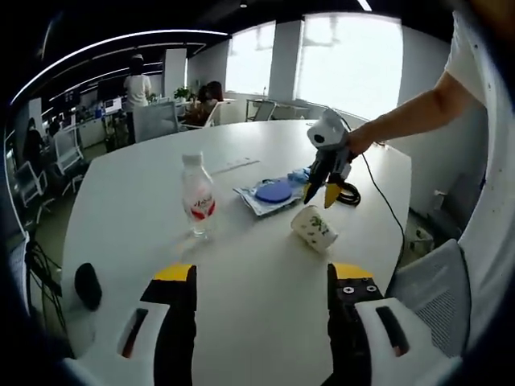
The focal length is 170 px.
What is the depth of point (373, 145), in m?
1.22
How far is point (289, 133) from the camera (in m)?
1.08
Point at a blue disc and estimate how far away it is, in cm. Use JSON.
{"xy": [276, 192], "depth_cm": 46.6}
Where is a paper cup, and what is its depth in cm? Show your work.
Pixel: (308, 224)
Opposite edges: (304, 239), (324, 219)
Size in pixels = sqrt((324 - 304)**2 + (239 - 219)**2) = 28 px
Real size ~ 5.5 cm
Depth = focal length * real size / size in pixels = 170 * 5.5 / 28 = 33.4 cm
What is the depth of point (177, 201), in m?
0.41
